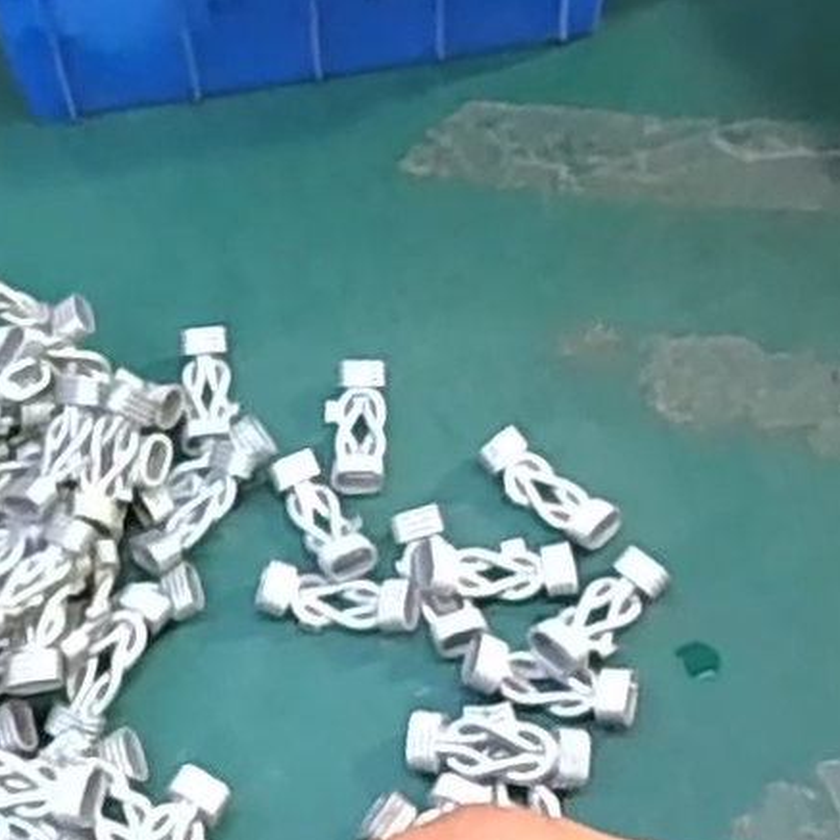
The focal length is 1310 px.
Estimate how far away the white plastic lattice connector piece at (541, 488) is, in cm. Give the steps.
Edge pixels: (486, 443), (609, 541)
Physical span: about 4.6 cm
Apparent span = sqrt((609 - 486)^2 + (541 - 443)^2) = 157 px
Distance = focal length * physical span / apparent span = 1310 * 4.6 / 157 = 38.4 cm
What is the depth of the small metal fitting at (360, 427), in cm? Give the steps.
Edge pixels: (356, 358), (356, 496)
Physical span: about 4.2 cm
Apparent span = 496 - 358 = 138 px
Distance = focal length * physical span / apparent span = 1310 * 4.2 / 138 = 39.9 cm
